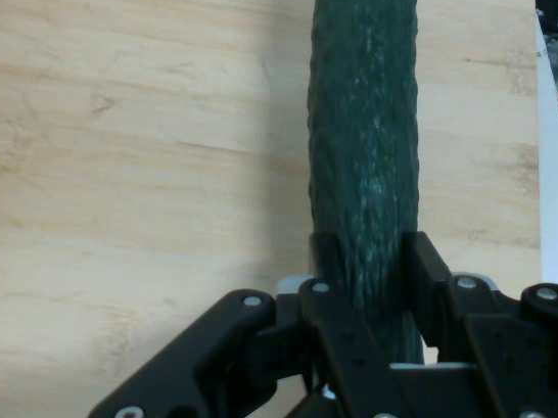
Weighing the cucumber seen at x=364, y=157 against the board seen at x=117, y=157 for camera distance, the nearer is the cucumber.
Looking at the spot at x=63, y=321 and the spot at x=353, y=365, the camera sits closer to the spot at x=353, y=365.
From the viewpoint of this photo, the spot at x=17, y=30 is 27.7 cm away.
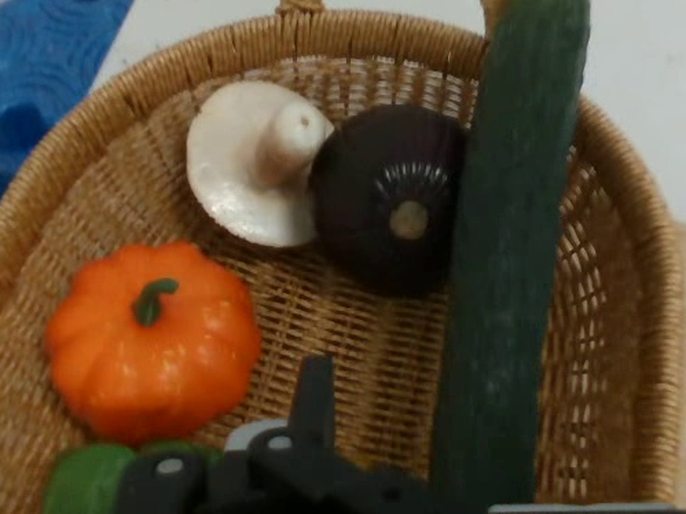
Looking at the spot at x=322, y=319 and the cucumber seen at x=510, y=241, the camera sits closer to the cucumber seen at x=510, y=241.
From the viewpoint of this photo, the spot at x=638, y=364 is 30.6 cm away.
